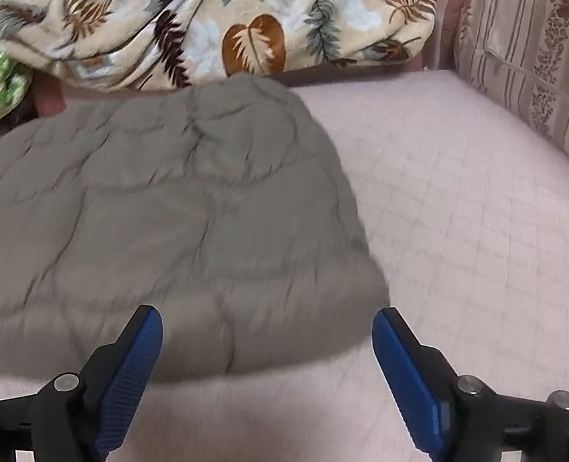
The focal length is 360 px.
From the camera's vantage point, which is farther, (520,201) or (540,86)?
(540,86)

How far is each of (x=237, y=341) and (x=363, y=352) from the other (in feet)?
0.34

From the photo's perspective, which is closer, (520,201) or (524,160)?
(520,201)

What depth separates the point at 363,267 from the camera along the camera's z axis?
21.9 cm

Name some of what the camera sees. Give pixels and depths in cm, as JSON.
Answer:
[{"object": "leaf-patterned blanket", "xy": [214, 2], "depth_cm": 51.5}, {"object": "grey-brown quilted garment", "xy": [134, 222], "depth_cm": 23.1}, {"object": "pink bed sheet", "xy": [475, 234], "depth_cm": 32.1}]

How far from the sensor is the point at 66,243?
218 millimetres

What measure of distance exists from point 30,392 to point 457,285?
1.252 feet

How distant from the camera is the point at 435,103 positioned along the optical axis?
52.7 centimetres

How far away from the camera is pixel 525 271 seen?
0.28 meters

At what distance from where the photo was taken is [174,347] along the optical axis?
20.0cm

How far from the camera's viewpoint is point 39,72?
1.708 ft

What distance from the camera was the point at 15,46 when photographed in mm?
436

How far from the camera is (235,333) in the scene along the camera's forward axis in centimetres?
20.5

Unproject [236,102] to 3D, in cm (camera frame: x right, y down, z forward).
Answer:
(-4.6, -12.5, 32.9)

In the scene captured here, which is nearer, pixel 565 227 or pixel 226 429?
pixel 226 429

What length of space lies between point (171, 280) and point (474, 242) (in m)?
0.28

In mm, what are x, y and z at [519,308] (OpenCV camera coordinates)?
(205, 69, 257)

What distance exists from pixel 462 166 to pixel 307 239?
0.29m
